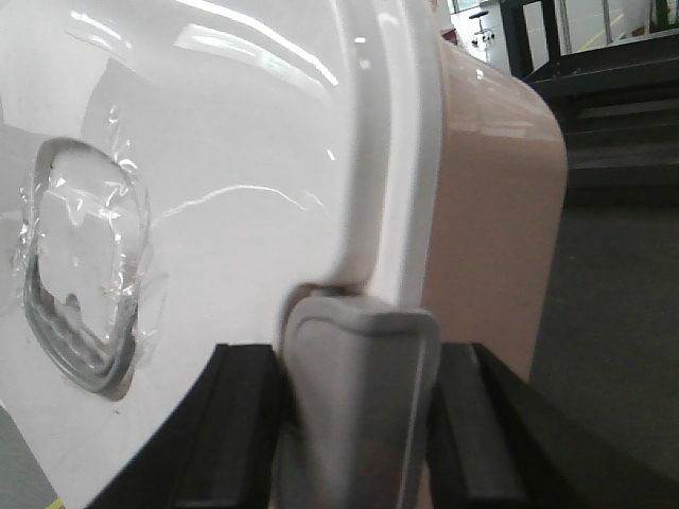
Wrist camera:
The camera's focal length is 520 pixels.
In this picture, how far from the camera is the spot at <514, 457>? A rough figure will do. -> Maybe 3 in.
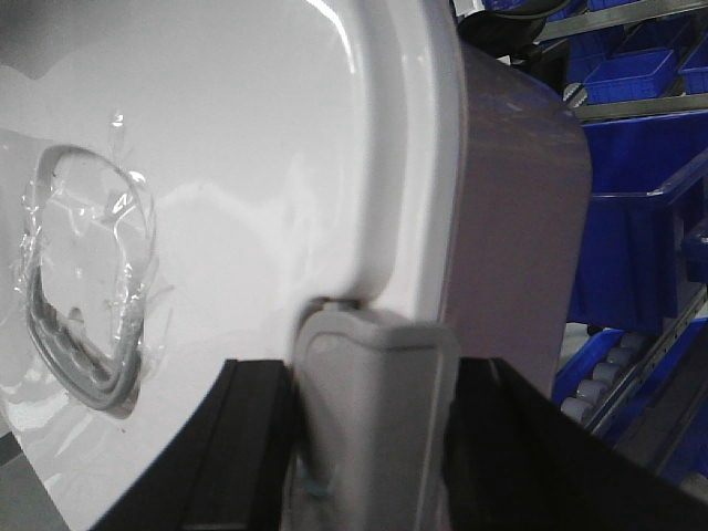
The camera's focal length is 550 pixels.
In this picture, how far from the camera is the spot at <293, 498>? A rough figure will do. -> Maybe 4 in.
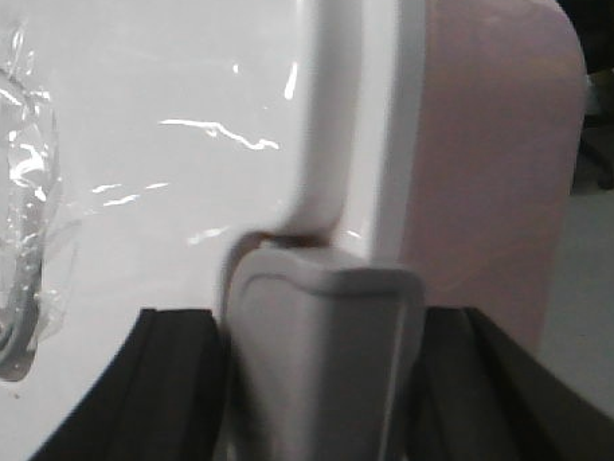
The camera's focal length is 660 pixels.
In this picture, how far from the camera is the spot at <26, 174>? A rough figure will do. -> Maybe 8 in.
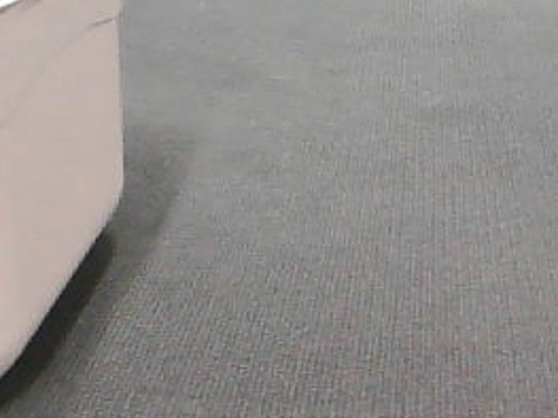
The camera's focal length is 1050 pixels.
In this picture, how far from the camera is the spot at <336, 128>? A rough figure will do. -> Maybe 22 in.
